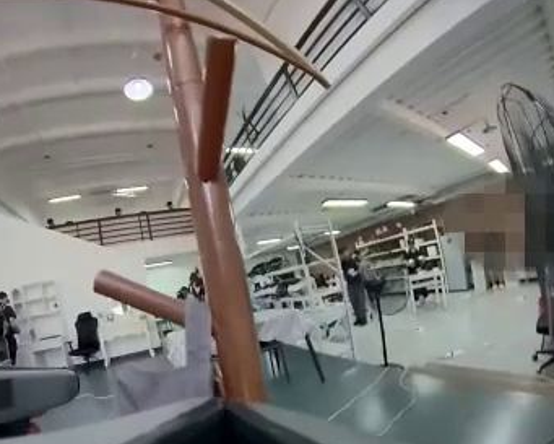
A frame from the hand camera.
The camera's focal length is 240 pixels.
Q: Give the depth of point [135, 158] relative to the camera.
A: 6.47 meters
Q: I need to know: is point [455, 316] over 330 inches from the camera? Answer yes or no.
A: no
